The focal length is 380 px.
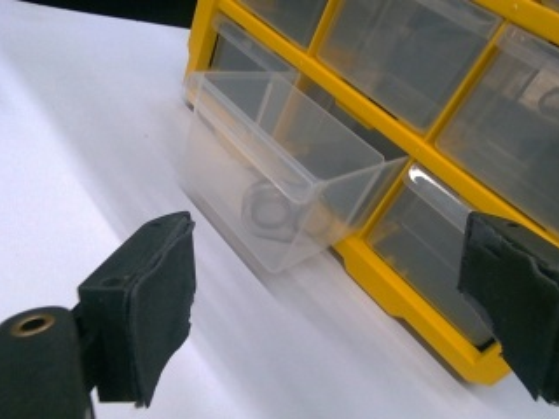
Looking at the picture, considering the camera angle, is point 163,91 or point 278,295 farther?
point 163,91

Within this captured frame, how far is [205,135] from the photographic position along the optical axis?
0.857 ft

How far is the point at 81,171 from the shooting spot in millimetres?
284

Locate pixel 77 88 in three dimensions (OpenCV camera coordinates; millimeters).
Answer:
(-190, -115, 365)

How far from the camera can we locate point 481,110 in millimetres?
227

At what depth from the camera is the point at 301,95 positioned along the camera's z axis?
10.88 inches

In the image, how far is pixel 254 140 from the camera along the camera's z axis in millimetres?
214

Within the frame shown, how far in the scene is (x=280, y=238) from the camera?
236 millimetres

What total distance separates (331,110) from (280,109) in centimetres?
4.2

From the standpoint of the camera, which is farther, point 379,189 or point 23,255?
point 379,189

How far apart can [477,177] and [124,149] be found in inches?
10.70

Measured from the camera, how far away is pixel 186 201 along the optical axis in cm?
30.1

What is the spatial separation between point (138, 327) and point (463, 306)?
24.7 centimetres

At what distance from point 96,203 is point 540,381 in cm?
26.6

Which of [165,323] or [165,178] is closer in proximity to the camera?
[165,323]

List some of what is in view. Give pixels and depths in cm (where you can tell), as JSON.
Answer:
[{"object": "metal ring", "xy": [269, 210]}, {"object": "drawer", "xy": [285, 164], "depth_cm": 20.2}]

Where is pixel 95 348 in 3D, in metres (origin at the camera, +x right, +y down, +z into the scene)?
(-0.031, 0.024, 0.065)

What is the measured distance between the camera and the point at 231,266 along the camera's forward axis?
26.9 centimetres
